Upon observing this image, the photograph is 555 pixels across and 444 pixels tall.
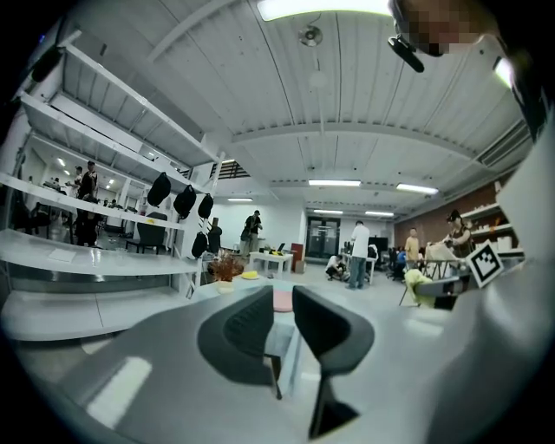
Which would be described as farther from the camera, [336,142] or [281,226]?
[281,226]

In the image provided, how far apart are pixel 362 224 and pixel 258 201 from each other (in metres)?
4.00

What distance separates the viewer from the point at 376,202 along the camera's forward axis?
183.37 inches

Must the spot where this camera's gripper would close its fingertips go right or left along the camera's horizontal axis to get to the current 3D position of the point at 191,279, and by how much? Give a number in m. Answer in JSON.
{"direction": "left", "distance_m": 1.140}

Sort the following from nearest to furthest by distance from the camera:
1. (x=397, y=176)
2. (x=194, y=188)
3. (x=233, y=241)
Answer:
(x=194, y=188)
(x=397, y=176)
(x=233, y=241)

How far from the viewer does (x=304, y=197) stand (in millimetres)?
5296

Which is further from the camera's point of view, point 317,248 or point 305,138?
point 317,248

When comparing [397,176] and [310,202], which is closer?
[397,176]

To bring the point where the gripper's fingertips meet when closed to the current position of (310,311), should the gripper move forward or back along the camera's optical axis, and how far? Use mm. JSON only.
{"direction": "back", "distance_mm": 33}

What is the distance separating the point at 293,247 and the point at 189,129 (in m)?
4.55

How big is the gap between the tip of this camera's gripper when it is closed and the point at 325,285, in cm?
363.5

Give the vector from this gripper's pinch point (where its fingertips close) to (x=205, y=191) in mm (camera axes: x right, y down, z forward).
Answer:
(-852, -388, 1190)

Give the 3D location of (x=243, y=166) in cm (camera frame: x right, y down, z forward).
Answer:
(-92.7, -134.3, 294.5)

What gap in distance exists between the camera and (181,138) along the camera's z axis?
0.99 metres

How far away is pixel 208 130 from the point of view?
1.85 metres

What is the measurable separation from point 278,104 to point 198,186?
5.547 ft

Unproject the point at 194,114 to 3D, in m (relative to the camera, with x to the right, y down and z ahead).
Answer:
(-1.363, -1.689, 1.470)

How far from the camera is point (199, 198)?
164.3 cm

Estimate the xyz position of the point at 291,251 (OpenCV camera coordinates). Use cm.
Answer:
(37.8, 113.4, 475.9)

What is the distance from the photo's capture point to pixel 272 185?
4280 mm

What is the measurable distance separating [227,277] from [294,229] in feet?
14.30

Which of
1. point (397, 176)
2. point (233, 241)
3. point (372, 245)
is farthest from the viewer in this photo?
point (233, 241)

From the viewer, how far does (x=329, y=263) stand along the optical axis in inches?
161.85

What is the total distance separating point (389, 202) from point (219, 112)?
6187 mm

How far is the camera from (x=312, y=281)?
3491 millimetres

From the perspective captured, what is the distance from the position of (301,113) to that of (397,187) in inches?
111.59

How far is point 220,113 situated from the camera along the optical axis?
1749 mm
